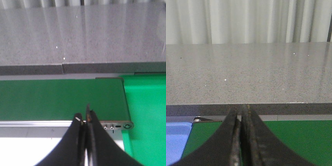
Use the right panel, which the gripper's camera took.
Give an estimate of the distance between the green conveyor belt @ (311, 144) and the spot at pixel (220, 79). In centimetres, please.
37.5 cm
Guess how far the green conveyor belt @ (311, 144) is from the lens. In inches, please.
16.9 in
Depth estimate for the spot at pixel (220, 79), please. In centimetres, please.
67.6 cm
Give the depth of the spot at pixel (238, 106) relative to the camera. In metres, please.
0.538 m
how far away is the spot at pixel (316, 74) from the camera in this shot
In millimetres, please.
712 mm
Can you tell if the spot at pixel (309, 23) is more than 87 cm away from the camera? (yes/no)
Yes
